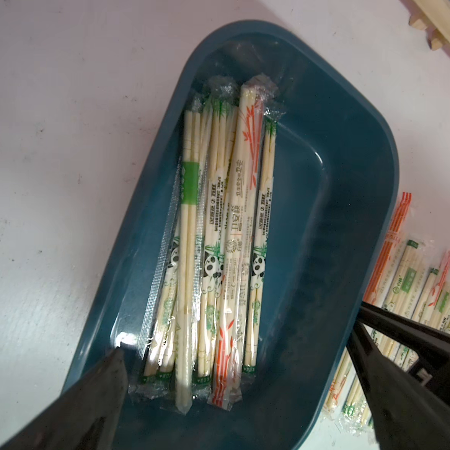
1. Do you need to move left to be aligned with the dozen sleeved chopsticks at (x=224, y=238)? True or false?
true
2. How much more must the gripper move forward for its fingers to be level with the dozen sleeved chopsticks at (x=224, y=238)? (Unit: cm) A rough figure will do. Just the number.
11
